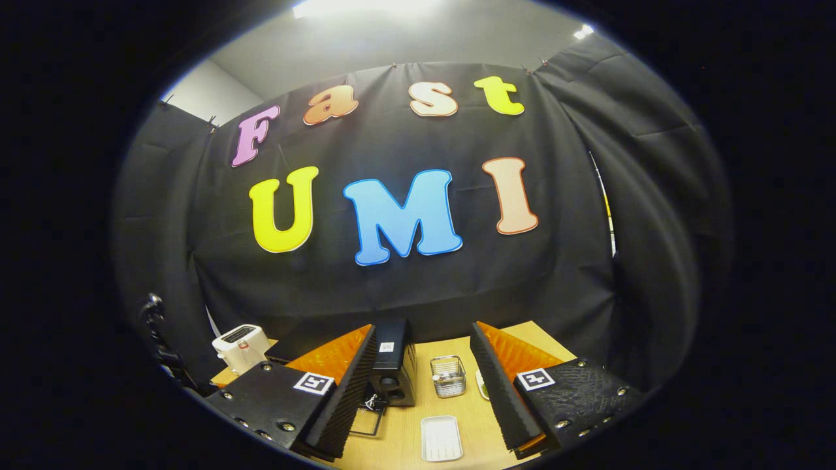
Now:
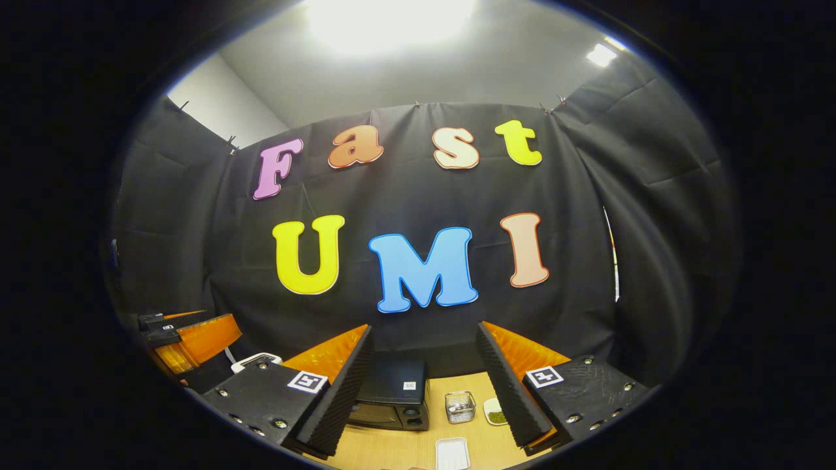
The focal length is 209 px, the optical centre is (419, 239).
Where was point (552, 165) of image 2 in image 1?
[535, 116]
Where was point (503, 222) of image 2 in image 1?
[485, 165]
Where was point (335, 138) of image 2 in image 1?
[311, 100]
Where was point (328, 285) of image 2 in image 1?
[303, 239]
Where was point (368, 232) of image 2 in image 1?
[343, 180]
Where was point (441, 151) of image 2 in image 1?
[418, 101]
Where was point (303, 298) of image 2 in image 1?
[280, 258]
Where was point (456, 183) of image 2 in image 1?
[434, 130]
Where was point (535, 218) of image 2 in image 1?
[520, 163]
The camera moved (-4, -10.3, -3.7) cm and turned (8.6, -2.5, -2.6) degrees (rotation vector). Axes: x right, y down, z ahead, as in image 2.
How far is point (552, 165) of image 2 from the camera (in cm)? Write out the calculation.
Same point in image 1: (535, 116)
Lens distortion: too large to triangulate
Estimated depth: about 74.5 cm
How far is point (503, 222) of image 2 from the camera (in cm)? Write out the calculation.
Same point in image 1: (485, 165)
Lens distortion: too large to triangulate
Estimated depth: about 72.3 cm
